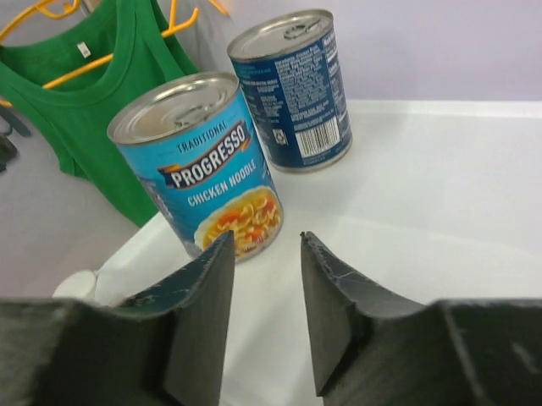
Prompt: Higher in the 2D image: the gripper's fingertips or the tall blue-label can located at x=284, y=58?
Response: The tall blue-label can located at x=284, y=58.

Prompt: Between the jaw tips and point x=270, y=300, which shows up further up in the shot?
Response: The jaw tips.

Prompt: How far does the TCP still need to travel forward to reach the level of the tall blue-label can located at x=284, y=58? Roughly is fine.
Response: 6 inches.

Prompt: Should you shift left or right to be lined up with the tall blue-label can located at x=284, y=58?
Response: Right.

